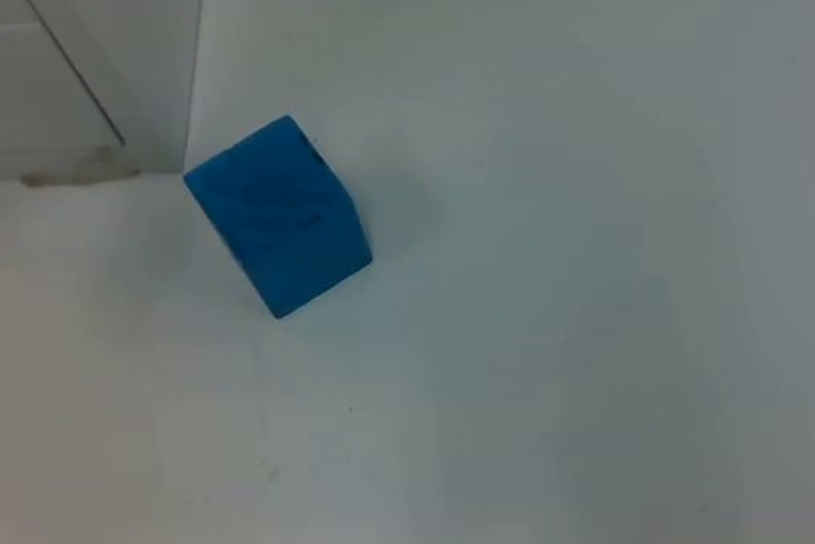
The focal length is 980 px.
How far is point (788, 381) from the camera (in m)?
0.40
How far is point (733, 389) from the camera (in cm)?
39.7
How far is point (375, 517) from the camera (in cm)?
38.3
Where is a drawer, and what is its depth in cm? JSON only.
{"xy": [31, 104], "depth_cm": 40.0}
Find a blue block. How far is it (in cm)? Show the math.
Position in the image: (280, 207)
Edges: (237, 144), (332, 286)
Apparent size = √((332 - 237)² + (286 - 144)²) = 171 px
Real size ≈ 6.8 cm
Distance from the camera = focal length · real size / apparent size = 980 · 6.8 / 171 = 39.0 cm
